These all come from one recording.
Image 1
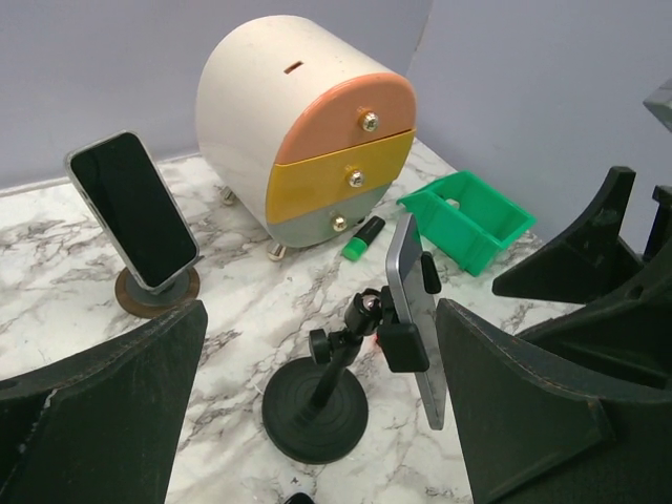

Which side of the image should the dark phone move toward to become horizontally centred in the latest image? Right
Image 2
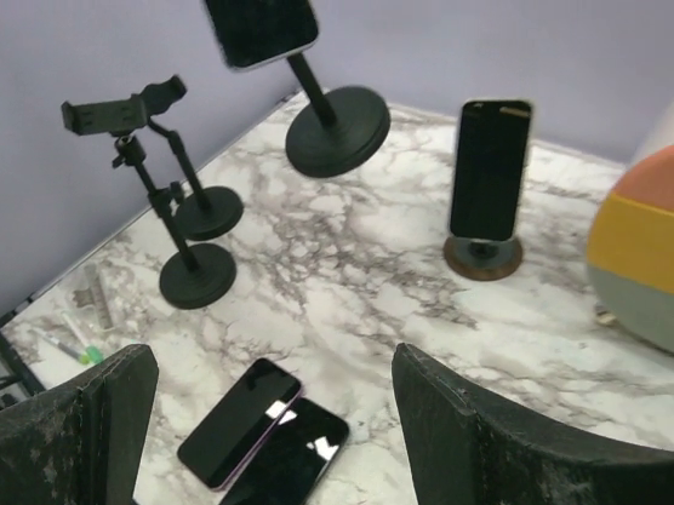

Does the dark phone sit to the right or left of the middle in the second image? Right
